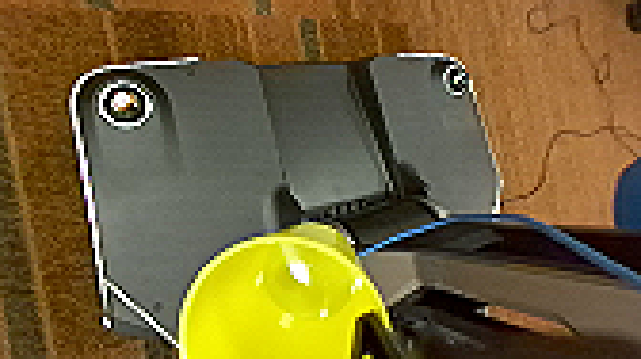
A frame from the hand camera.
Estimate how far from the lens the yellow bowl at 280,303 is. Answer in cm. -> 17.9 centimeters
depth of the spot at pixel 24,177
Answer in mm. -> 588 millimeters
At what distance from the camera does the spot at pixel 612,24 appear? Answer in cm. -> 145.1 centimeters
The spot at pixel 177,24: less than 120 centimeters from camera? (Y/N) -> Y
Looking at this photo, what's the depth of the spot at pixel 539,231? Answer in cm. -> 25.0 centimeters
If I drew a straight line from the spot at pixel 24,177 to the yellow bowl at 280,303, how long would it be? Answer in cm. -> 63.6 centimeters
